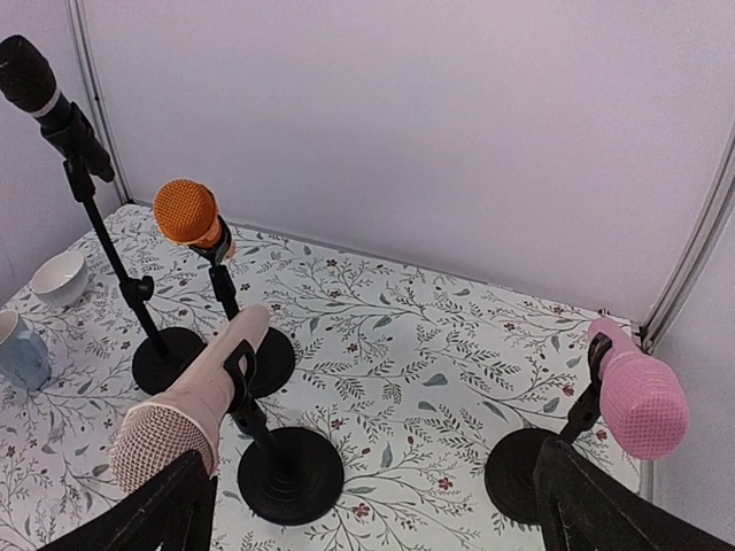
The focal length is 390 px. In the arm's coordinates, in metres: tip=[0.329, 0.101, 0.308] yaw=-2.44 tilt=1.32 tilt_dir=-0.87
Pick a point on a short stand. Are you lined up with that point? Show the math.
Short stand: pixel (511, 462)
Where the gripper would land if lowered vertically: below the image
Error right in the image ≈ 0.142 m
Error up in the image ≈ 0.112 m
Image right, in the arm's axes = (cos(yaw), sin(yaw)) = (cos(-2.44), sin(-2.44)) = (-0.764, -0.645)
Image up, in the arm's axes = (-sin(yaw), cos(yaw)) = (0.645, -0.764)
Move = error right × image right + error up × image up = 0.142 × (-0.764, -0.645) + 0.112 × (0.645, -0.764) = (-0.036, -0.177) m
Target = tip + move = (0.329, 0.101) + (-0.036, -0.177) = (0.293, -0.076) m
Distance to move = √((-0.036)² + (-0.177)²) = 0.181 m
Lined up (within 0.02 m)? 0.181 ≥ 0.02, so no
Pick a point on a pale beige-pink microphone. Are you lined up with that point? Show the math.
Pale beige-pink microphone: pixel (179, 419)
Where the gripper would land if lowered vertically: below the image
Error right in the image ≈ -0.085 m
Error up in the image ≈ 0.037 m
Image right, in the arm's axes = (cos(yaw), sin(yaw)) = (cos(-2.44), sin(-2.44)) = (-0.764, -0.645)
Image up, in the arm's axes = (-sin(yaw), cos(yaw)) = (0.645, -0.764)
Move = error right × image right + error up × image up = -0.085 × (-0.764, -0.645) + 0.037 × (0.645, -0.764) = (0.089, 0.027) m
Target = tip + move = (0.329, 0.101) + (0.089, 0.027) = (0.418, 0.128) m
Distance to move = √(0.089² + 0.027²) = 0.093 m
Lined up (within 0.02 m)? 0.093 ≥ 0.02, so no
